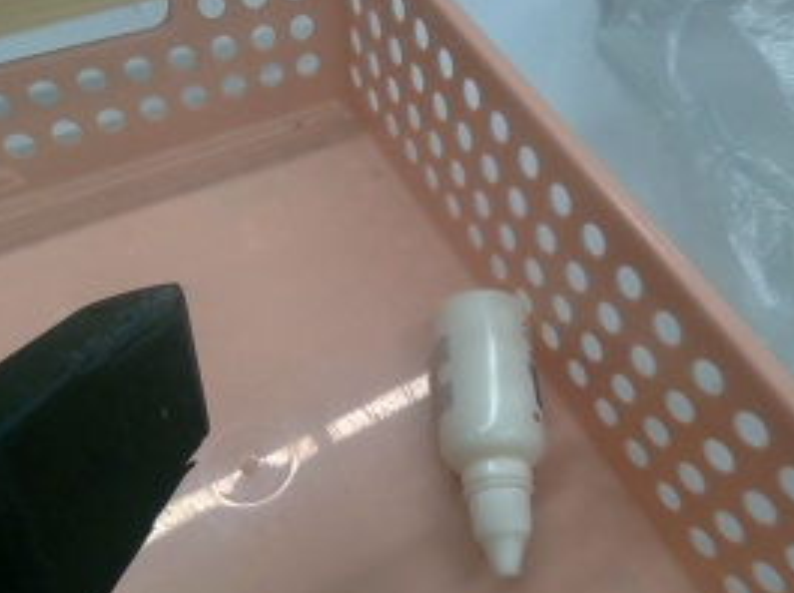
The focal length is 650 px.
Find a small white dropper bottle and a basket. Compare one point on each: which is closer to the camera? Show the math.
Small white dropper bottle: at (483, 360), depth ≈ 18.8 cm
Basket: at (298, 154), depth ≈ 25.9 cm
Compare the depths: 18.8 < 25.9
Closer to the camera: small white dropper bottle
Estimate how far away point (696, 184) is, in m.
0.272
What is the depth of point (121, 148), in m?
0.238
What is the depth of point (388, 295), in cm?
23.1
